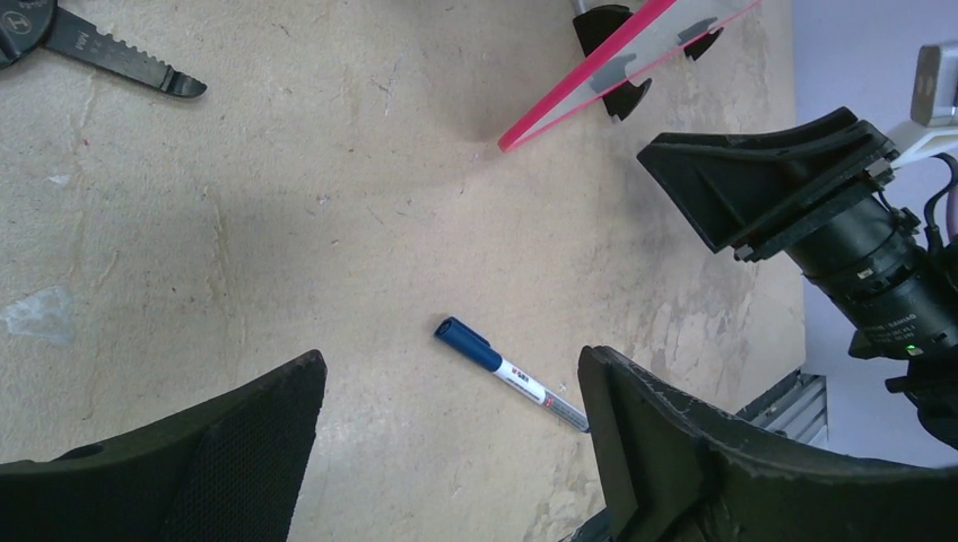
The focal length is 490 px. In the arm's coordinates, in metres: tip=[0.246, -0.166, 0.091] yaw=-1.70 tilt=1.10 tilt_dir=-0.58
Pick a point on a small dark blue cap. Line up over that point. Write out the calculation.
Small dark blue cap: pixel (453, 332)
Spot straight below the gripper: (341, 342)
Error right in the image ~ 0.055 m
Error up in the image ~ 0.003 m
Image right, in the arm's axes = (cos(yaw), sin(yaw)) = (cos(-1.70), sin(-1.70)) = (-0.129, -0.992)
Image up, in the arm's axes = (-sin(yaw), cos(yaw)) = (0.992, -0.129)
Move = error right * image right + error up * image up = 0.055 * (-0.129, -0.992) + 0.003 * (0.992, -0.129) = (-0.004, -0.055) m
Target = tip + move = (0.246, -0.166) + (-0.004, -0.055) = (0.242, -0.221) m
Distance to move = sqrt((-0.004)**2 + (-0.055)**2) = 0.055 m
Lined up before moving (within 0.02 m)? 0.055 >= 0.02, so no
